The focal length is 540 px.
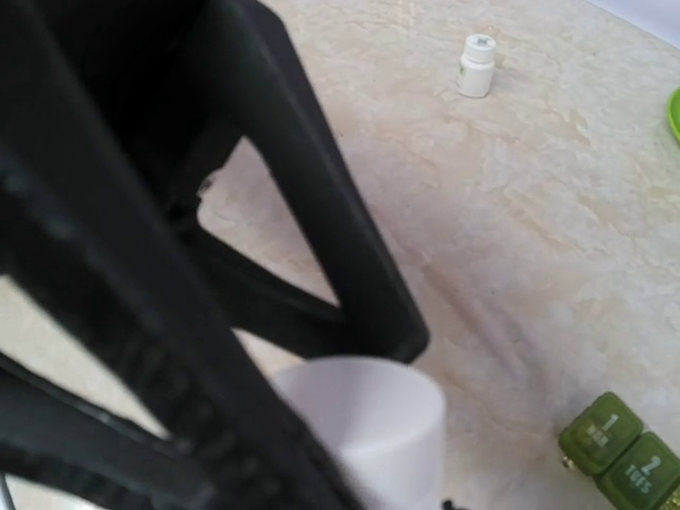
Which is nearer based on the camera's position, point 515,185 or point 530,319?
point 530,319

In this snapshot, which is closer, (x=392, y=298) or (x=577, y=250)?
(x=392, y=298)

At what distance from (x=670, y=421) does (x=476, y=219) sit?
0.599 ft

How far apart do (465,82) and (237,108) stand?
0.391m

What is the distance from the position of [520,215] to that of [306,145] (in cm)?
30.8

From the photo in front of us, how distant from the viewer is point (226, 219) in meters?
0.388

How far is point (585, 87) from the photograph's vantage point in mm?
465

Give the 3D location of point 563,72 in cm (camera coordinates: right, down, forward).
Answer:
(21.9, -17.5, 48.1)

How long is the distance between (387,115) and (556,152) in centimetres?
14.3

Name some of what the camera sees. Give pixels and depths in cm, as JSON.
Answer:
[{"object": "small white plastic bottle", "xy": [476, 70], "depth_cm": 43.7}]

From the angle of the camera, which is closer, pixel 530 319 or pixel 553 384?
pixel 553 384

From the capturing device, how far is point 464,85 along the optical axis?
0.454 meters

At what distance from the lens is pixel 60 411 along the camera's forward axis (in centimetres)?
6.7

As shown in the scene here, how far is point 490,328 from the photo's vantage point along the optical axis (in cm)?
32.1

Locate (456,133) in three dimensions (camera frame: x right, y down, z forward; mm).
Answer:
(99, -100, 432)

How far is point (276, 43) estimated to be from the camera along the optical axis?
104 mm

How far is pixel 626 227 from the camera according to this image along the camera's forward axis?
36.2cm

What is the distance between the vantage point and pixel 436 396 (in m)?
0.075
